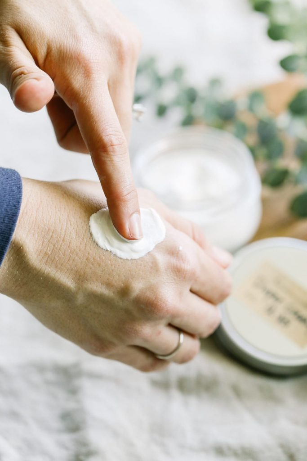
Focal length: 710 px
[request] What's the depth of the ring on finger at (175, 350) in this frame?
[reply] 38.9 cm.
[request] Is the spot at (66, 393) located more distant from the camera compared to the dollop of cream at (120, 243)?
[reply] Yes.
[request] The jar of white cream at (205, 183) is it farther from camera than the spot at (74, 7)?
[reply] Yes.
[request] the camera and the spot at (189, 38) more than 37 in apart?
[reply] No.
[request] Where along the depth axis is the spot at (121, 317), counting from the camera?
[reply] 36.1 cm.
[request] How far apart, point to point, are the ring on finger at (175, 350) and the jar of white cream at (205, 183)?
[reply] 13.9 cm.
